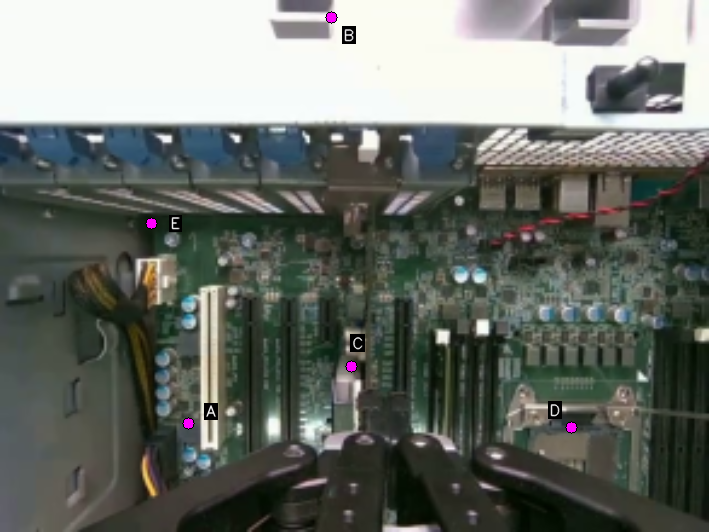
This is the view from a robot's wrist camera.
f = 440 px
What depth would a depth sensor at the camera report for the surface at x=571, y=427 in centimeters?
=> 23.7
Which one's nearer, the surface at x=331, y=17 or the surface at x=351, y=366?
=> surface at x=351, y=366
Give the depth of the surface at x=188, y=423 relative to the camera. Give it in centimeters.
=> 23.5
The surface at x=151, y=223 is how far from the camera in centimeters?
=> 23.4
